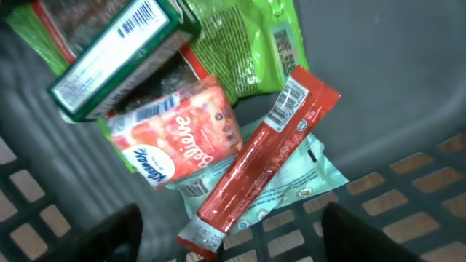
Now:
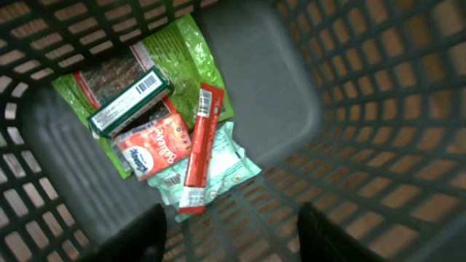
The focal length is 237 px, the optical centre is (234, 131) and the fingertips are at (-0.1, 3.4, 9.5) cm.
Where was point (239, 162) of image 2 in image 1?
[314, 170]
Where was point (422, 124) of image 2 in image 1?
out of view
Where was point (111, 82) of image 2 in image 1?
[91, 18]
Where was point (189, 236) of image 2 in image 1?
out of view
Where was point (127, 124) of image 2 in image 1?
[119, 100]
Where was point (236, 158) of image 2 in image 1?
[309, 163]
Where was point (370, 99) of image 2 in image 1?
out of view
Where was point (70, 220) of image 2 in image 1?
[63, 225]
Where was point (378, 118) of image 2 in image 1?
out of view
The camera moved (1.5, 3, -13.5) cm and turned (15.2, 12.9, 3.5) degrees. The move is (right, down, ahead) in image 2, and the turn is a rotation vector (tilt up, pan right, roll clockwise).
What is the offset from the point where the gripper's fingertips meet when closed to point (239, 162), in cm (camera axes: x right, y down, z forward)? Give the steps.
In image 1: (314, 170)
Lens distortion: small
Without the rotation = (314, 170) rotated by (-15.2, -12.9, -3.5) degrees = (266, 232)
Disparity in y = 232 - 162 = 70 px
Pixels from centre = 232 - 131 = 101 px
Depth = (focal length * move down - pixels from centre * move ahead) / disparity = (237 * 3 - 101 * (-13.5)) / 70 = (711 - (-1363.5)) / 70 = 2074.5 / 70 = 29.6 cm
Right of the camera = (x - centre x) * depth / focal length = (239 - 234) * 29.6 / 237 = 0.6 cm
Down from the camera = (y - centre y) * depth / focal length = (162 - 131) * 29.6 / 237 = 3.9 cm
Offset = (right, down, depth) - fingertips = (0.6, 3.9, 29.6) - (-0.1, 3.4, 9.5) = (0.7, 0.5, 20.1) cm
Between the fingers? no
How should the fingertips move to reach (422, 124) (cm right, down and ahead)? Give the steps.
In image 1: out of view, so can't triangulate
Depth by eye ≈ 21.4 cm
Right of the camera ≈ 17.3 cm
Down from the camera ≈ -0.6 cm
Offset = (right, down, depth) - fingertips = (17.3, -0.6, 21.4) - (-0.1, 3.4, 9.5) = (17.4, -4.0, 11.9) cm
Between the fingers? no
